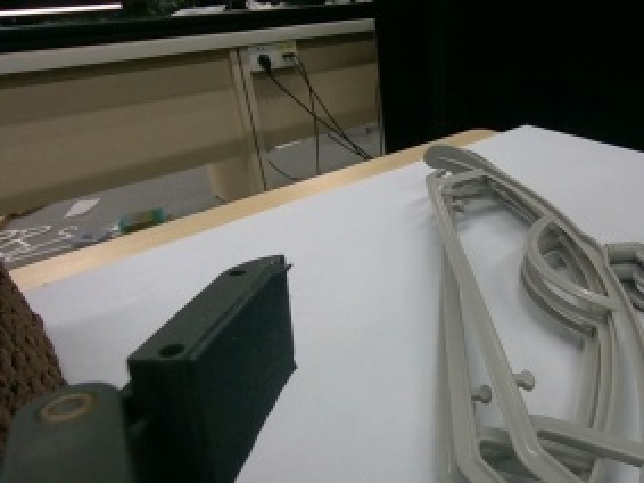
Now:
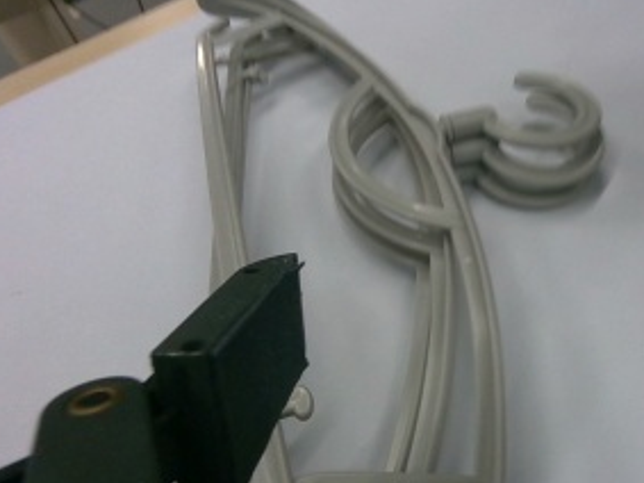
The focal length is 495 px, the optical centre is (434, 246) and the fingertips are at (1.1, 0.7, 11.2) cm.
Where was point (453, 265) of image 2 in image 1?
[616, 334]
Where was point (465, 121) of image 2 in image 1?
[622, 249]
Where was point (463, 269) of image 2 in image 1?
[624, 340]
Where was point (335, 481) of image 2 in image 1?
[552, 422]
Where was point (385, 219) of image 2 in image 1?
[563, 302]
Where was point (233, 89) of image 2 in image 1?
[448, 212]
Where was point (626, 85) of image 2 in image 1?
out of view
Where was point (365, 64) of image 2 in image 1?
[547, 207]
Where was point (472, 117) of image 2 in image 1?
[627, 247]
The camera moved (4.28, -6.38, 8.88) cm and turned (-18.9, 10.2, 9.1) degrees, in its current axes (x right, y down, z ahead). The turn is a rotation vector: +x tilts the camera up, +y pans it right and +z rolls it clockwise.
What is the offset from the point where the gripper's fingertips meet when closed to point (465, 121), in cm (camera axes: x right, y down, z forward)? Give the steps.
In image 1: (622, 249)
Lens distortion: small
Without the rotation = (622, 249) rotated by (18.9, -10.2, -9.1) degrees = (520, 60)
Parallax in y = 60 - 121 = -61 px
Pixels from centre = 60 - 246 = -186 px
Depth = (focal length · move down - pixels from centre · move ahead) / parallax = (495 · (-6.38) - (-186) · 8.88) / (-61) = (-3158.1 - (-1651.68)) / (-61) = -1506.42 / (-61) = 24.7 cm
Right of the camera = (x - centre x) · depth / focal length = (465 - 434) · 24.7 / 495 = 1.5 cm
Down from the camera = (y - centre y) · depth / focal length = (121 - 246) · 24.7 / 495 = -6.2 cm
Offset = (right, down, depth) - fingertips = (1.5, -6.2, 24.7) - (1.1, 0.7, 11.2) = (0.4, -6.9, 13.5) cm
Between the fingers? no
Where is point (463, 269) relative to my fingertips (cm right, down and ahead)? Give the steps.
In image 1: (624, 340)
Lens distortion: small
Without the rotation = (624, 340) rotated by (18.9, -10.2, -9.1) degrees = (527, 152)
Parallax in y = 152 - 269 = -117 px
Pixels from centre = 152 - 246 = -94 px
Depth = (focal length · move down - pixels from centre · move ahead) / parallax = (495 · (-6.38) - (-94) · 8.88) / (-117) = (-3158.1 - (-834.72)) / (-117) = -2323.38 / (-117) = 19.9 cm
Right of the camera = (x - centre x) · depth / focal length = (463 - 434) · 19.9 / 495 = 1.2 cm
Down from the camera = (y - centre y) · depth / focal length = (269 - 246) · 19.9 / 495 = 0.9 cm
Offset = (right, down, depth) - fingertips = (1.2, 0.9, 19.9) - (1.1, 0.7, 11.2) = (0.1, 0.2, 8.7) cm
Between the fingers? no
